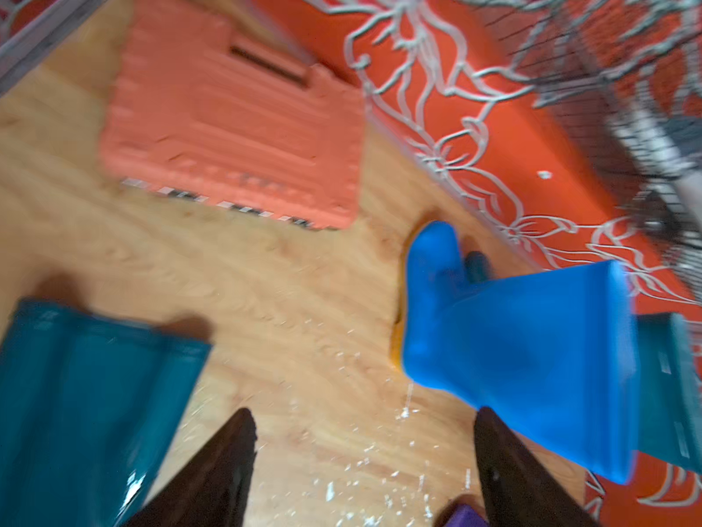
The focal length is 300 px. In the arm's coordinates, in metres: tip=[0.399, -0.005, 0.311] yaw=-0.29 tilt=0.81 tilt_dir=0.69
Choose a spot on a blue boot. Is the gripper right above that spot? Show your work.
Blue boot: pixel (521, 355)
Where the gripper would land: (234, 342)
Gap right in the image ≈ 0.248 m
Gap up in the image ≈ -0.009 m
Image right, in the arm's axes = (cos(yaw), sin(yaw)) = (cos(-0.29), sin(-0.29)) = (0.958, -0.286)
Image up, in the arm's axes = (-sin(yaw), cos(yaw)) = (0.286, 0.958)
Move = gap right * image right + gap up * image up = 0.248 * (0.958, -0.286) + (-0.009) * (0.286, 0.958) = (0.235, -0.080) m
New position = tip + move = (0.399, -0.005) + (0.235, -0.080) = (0.634, -0.085) m
Distance to move = sqrt(0.235^2 + (-0.080)^2) = 0.248 m
Lined up (within 0.02 m)? 0.248 >= 0.02, so no
